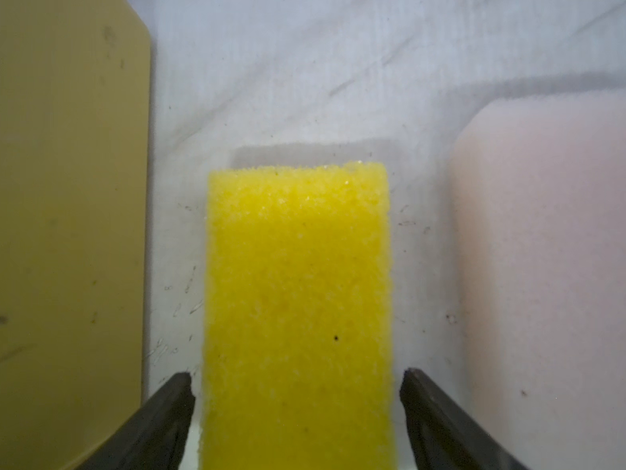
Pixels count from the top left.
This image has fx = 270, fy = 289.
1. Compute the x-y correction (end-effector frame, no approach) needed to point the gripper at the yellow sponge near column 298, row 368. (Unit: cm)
0.0 centimetres to the right and 0.8 centimetres up, roughly.
